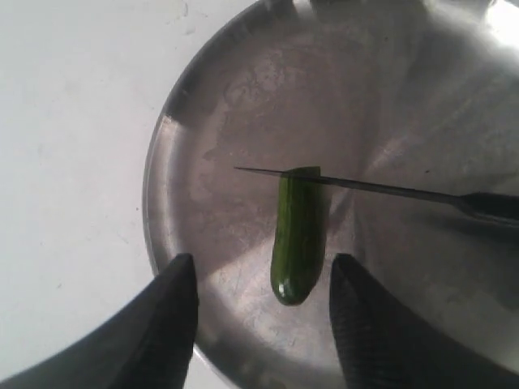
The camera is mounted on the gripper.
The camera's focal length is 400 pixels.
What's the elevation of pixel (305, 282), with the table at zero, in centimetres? 2.8 centimetres
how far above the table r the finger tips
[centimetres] 11.9 centimetres
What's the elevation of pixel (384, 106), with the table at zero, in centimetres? 0.0 centimetres
